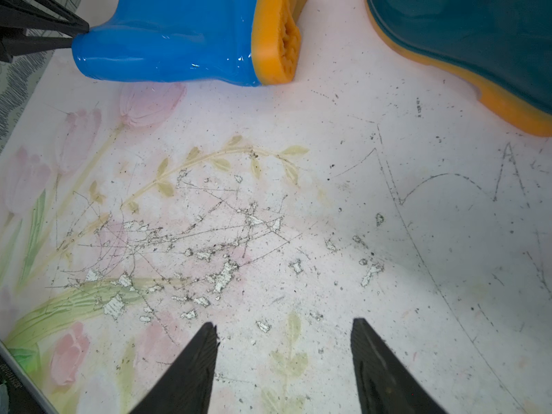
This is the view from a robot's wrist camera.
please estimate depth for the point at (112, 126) 33.3 cm
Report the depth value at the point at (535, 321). 17.4 cm
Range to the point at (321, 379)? 20.7 cm
